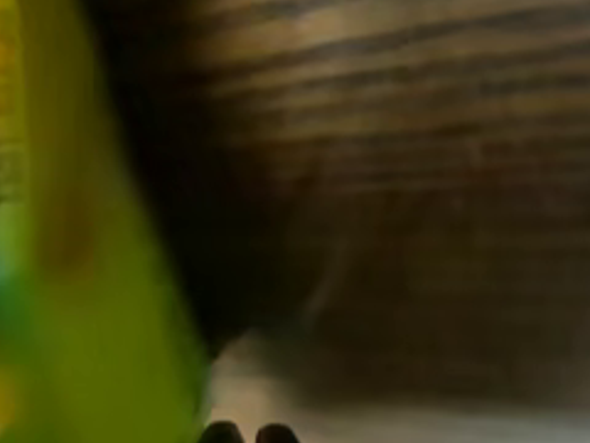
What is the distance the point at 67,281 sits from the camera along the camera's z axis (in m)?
0.08

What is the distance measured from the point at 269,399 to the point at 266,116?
44mm

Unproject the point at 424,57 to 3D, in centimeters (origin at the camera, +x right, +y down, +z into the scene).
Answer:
(1.1, -1.4, 7.0)

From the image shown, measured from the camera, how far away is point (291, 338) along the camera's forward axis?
3.89 inches

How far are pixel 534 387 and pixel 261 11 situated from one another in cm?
4.8

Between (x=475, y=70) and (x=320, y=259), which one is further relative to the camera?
(x=320, y=259)

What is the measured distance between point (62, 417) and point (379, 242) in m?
0.04

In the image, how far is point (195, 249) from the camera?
0.10m

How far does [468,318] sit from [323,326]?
0.060 ft

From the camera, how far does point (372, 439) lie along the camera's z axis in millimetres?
103

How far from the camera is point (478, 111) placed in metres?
0.07

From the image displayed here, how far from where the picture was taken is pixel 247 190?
0.09 m

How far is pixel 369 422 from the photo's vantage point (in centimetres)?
10.1

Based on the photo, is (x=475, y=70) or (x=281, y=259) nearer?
(x=475, y=70)

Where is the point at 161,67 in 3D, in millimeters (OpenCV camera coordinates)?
(-14, -16, 83)

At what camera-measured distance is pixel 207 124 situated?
0.278 ft

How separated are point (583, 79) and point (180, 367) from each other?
0.06 meters

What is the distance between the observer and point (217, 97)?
82mm

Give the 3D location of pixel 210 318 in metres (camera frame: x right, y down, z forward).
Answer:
(-0.011, 0.012, 0.104)
